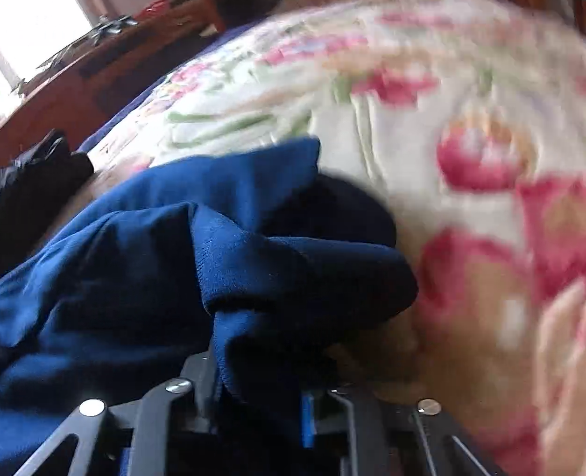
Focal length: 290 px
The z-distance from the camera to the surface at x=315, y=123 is 275 millimetres.
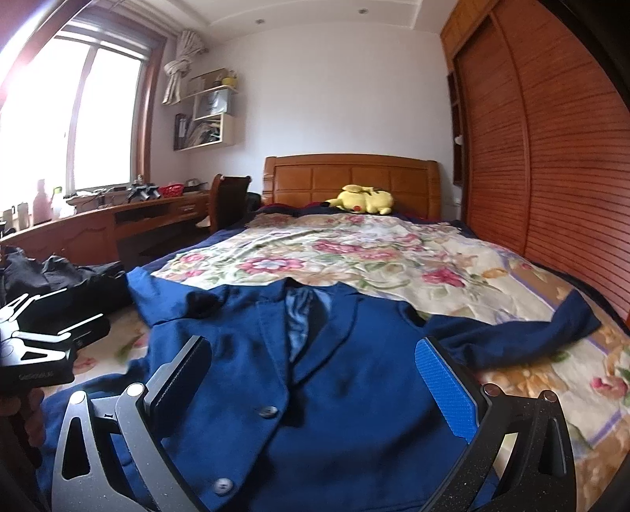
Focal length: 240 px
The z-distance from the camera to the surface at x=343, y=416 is 215 millimetres.
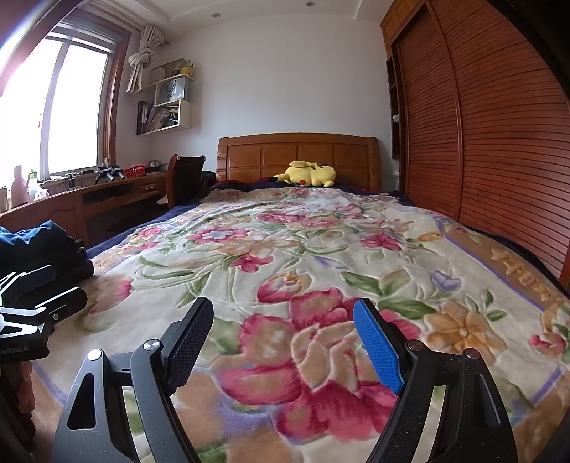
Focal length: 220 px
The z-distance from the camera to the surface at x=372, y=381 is 188 millimetres.
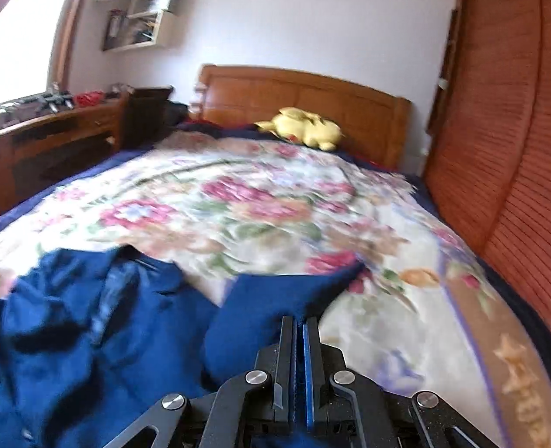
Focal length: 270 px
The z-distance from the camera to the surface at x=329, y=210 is 805 millimetres.
